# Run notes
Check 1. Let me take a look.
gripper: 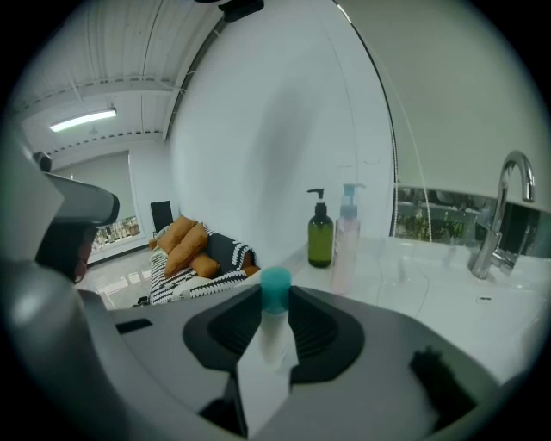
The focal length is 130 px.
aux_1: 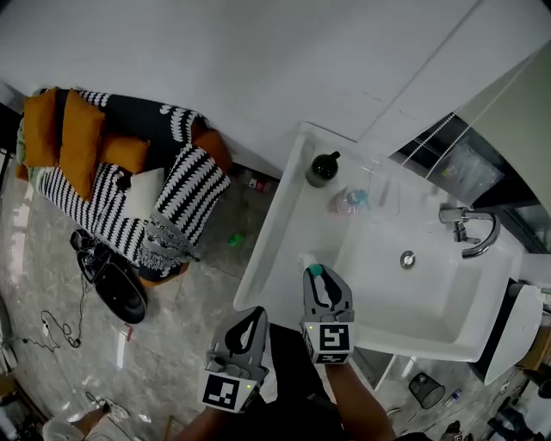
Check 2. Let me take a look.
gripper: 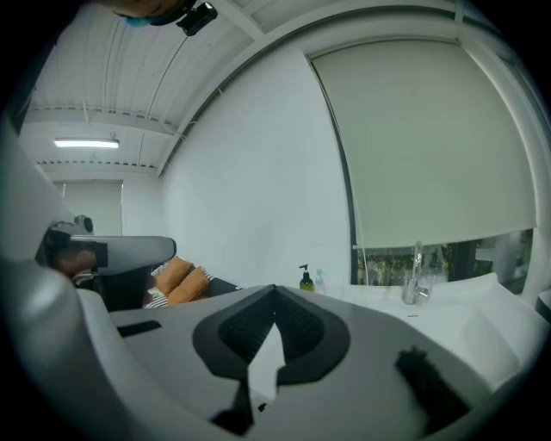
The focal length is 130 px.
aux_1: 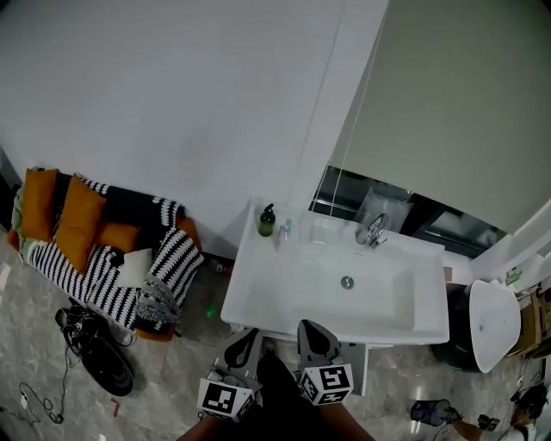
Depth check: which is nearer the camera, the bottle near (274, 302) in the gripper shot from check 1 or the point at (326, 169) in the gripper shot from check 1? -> the bottle near (274, 302) in the gripper shot from check 1
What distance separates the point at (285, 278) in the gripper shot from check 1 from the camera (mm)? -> around 102 mm
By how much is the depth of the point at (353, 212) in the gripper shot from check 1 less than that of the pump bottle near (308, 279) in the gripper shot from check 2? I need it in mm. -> 301 mm
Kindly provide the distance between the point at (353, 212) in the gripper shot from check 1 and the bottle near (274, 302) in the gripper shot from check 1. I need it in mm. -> around 169 mm
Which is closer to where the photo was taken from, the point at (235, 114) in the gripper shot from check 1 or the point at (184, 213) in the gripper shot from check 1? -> the point at (235, 114) in the gripper shot from check 1
